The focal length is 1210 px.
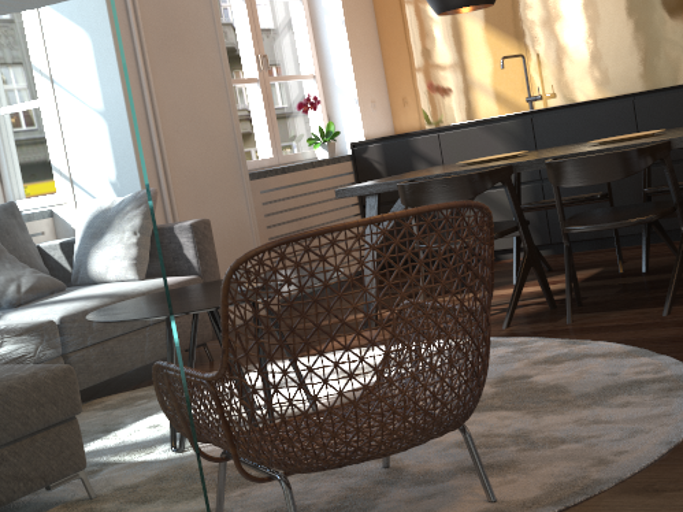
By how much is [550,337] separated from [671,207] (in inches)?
29.5

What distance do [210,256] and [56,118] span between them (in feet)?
12.7

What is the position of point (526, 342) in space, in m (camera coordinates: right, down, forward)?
(0.71, 0.33, 4.65)

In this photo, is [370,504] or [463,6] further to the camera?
[463,6]

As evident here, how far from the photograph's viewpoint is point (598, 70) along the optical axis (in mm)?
7777

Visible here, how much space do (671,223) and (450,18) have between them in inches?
86.9

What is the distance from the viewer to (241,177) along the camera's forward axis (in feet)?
22.6

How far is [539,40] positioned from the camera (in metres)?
7.94

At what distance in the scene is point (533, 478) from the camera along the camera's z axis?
2898 mm

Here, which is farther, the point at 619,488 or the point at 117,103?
the point at 619,488

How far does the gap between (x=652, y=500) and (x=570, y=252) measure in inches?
104

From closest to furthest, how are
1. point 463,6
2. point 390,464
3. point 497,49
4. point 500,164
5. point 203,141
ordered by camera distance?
point 390,464 < point 500,164 < point 463,6 < point 203,141 < point 497,49

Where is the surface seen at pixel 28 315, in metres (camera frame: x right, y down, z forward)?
(-0.48, 0.09, 1.86)

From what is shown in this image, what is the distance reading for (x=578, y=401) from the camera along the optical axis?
11.8 ft

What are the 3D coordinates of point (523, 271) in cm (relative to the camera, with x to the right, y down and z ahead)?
(79, 7, 523)

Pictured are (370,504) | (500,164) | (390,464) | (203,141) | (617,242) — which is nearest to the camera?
(370,504)

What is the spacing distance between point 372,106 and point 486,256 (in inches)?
224

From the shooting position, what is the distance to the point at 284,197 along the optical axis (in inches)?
285

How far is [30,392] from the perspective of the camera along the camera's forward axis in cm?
189

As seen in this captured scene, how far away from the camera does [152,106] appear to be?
6.28 m

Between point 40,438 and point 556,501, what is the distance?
4.19ft

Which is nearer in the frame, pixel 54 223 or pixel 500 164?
pixel 54 223

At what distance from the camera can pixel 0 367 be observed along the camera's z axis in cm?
191
